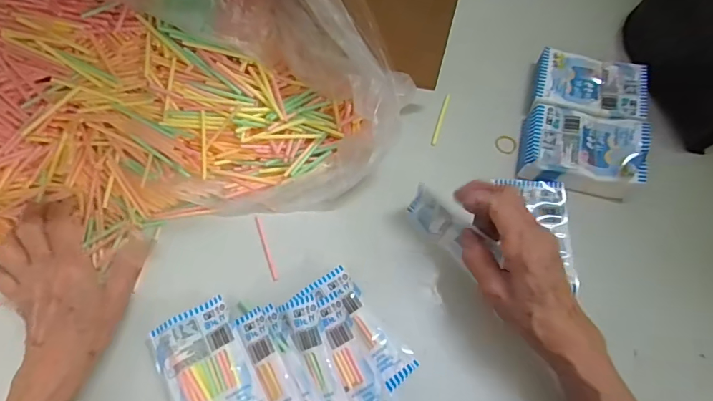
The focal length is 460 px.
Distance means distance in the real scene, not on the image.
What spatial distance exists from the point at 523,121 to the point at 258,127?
0.27m

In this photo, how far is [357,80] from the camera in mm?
375

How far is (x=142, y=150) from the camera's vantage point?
0.42 metres

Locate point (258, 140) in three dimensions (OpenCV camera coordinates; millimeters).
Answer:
(-92, -56, 427)

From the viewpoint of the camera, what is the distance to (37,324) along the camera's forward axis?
335 mm

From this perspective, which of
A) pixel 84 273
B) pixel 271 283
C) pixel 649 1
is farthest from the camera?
pixel 649 1

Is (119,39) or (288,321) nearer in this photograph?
(288,321)

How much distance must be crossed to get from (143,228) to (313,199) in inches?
6.27

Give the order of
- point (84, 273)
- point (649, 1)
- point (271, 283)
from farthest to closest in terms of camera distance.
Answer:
point (649, 1), point (271, 283), point (84, 273)

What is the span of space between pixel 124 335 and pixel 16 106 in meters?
0.23

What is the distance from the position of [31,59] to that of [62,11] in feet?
0.18

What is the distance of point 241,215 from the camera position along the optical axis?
1.410 feet

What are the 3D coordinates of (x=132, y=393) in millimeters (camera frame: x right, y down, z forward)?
(-185, 160, 377)

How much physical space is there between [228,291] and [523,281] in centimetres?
24.8

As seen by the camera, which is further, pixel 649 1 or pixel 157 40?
pixel 649 1

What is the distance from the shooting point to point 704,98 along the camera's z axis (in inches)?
16.86

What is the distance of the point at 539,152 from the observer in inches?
17.18

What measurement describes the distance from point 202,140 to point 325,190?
0.12 meters

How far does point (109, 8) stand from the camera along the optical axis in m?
0.41

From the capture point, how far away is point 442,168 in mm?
449

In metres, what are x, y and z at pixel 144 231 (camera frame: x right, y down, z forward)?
(-0.195, 0.029, 0.419)

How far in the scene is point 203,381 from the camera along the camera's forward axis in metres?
0.36

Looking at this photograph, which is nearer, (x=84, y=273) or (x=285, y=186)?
(x=84, y=273)
